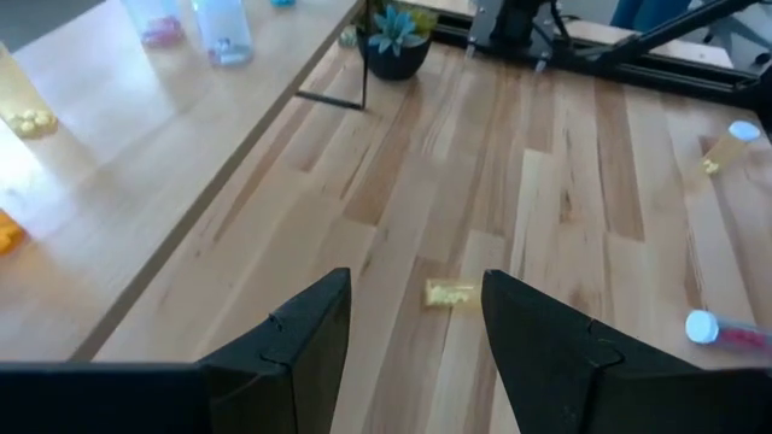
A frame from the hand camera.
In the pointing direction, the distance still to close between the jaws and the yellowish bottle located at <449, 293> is 21.0 centimetres.
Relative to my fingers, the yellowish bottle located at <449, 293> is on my right.
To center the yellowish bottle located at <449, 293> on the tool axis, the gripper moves 4.3 centimetres right and 12.5 centimetres down.
